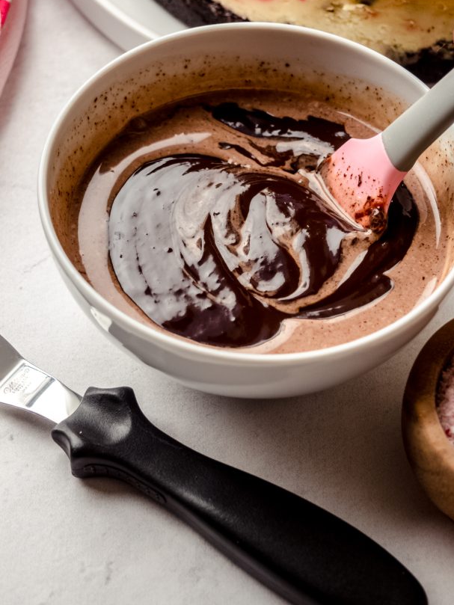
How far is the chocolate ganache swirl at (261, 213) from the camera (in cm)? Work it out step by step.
Edge pixels: (108, 223), (419, 223)
True span ≈ 10.5 cm
Span in pixels = 419 - 108 = 311 px
Focal length ≈ 1780 px
Depth = focal length * true span / span in pixels = 1780 * 10.5 / 311 = 60.1 cm
